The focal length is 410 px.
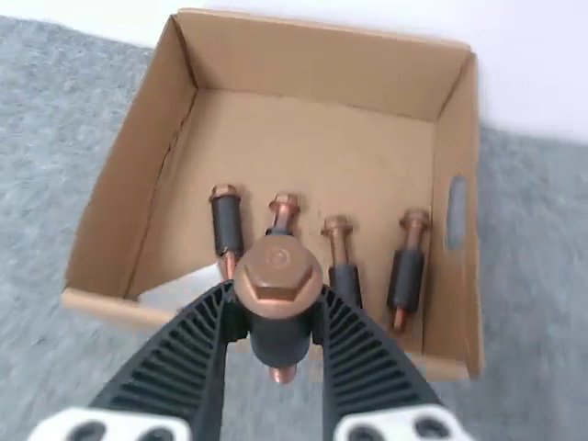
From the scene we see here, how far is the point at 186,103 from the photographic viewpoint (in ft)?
1.037

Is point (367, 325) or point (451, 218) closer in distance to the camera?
point (367, 325)

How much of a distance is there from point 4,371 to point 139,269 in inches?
3.69

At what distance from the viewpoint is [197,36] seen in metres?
0.288

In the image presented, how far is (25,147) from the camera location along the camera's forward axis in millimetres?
304

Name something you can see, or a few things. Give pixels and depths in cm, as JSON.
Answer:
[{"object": "brown cardboard box", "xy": [322, 64], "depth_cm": 29.2}]

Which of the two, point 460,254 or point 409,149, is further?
point 409,149

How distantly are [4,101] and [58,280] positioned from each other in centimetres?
16.1

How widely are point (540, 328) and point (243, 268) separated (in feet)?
0.758

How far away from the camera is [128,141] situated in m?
0.240

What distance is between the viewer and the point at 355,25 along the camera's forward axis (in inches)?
11.47

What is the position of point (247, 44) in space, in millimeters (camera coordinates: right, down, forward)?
(-38, -122, 288)

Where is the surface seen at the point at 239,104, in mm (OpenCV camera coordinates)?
(-50, -91, 324)

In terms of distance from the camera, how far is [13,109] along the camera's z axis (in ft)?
1.042

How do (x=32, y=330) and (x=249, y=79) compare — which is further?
(x=249, y=79)

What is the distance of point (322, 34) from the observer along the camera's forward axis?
0.897 feet

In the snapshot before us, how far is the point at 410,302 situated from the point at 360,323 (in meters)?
0.153

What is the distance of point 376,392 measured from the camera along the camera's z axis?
0.086 m
